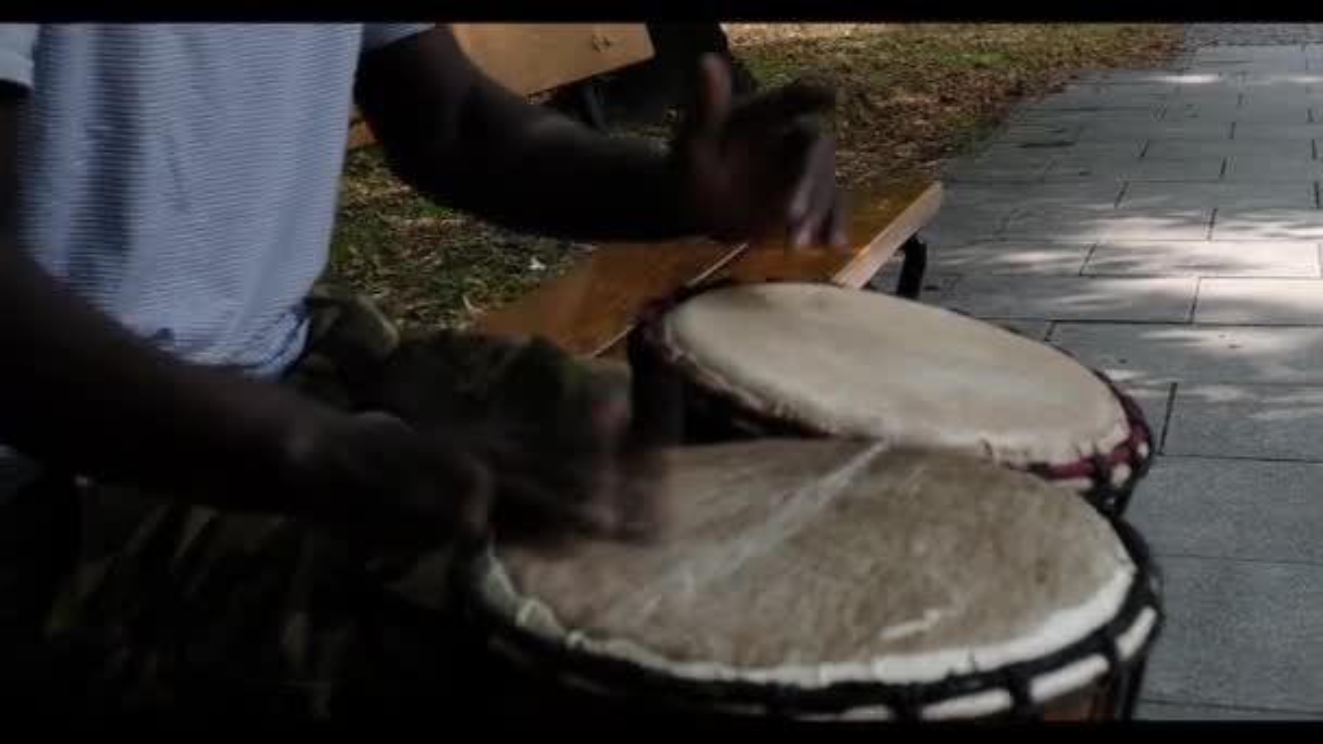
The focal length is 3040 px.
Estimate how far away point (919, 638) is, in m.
1.430
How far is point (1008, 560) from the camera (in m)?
1.498
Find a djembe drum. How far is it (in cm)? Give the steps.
Pixel: (827, 597)
Opposite edges: (468, 610), (1154, 584)
Apparent size = sqrt((1154 - 468)^2 + (610 - 584)^2) = 686 px
True size ≈ 33.0 cm
Distance from the camera = focal length * true size / apparent size = 3040 * 33.0 / 686 = 146.2 cm
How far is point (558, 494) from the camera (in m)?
1.358
